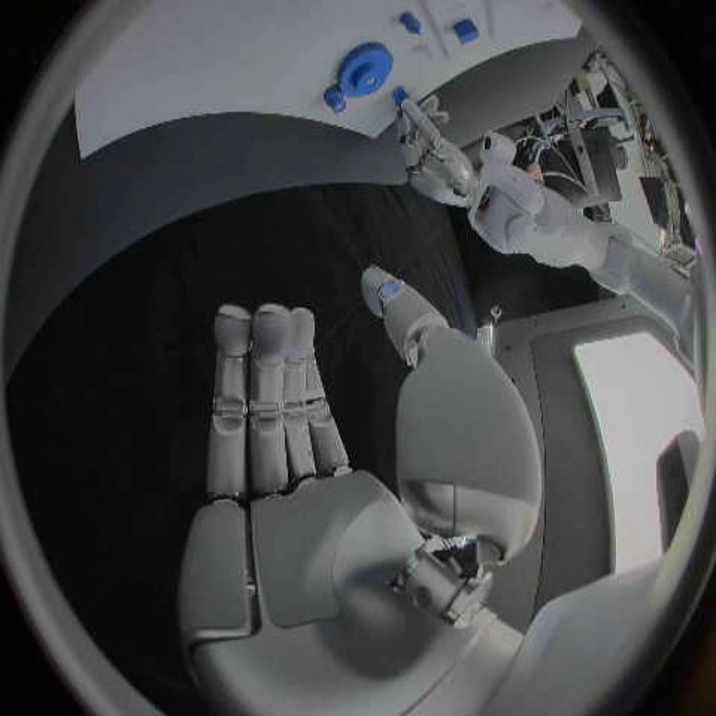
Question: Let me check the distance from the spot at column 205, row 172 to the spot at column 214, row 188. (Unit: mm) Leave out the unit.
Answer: 39

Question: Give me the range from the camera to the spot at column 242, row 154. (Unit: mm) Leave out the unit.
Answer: 174

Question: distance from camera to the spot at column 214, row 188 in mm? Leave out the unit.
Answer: 192

